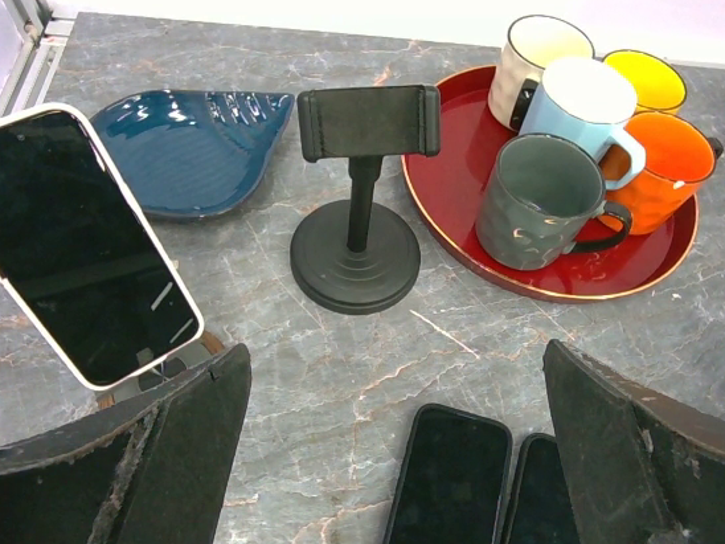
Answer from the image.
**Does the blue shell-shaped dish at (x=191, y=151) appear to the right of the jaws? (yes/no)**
No

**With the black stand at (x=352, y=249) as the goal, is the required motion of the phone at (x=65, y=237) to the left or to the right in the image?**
right

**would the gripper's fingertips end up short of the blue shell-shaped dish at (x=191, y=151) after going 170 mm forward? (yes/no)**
Yes

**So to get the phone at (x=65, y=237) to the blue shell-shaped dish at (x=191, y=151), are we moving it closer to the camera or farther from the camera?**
farther

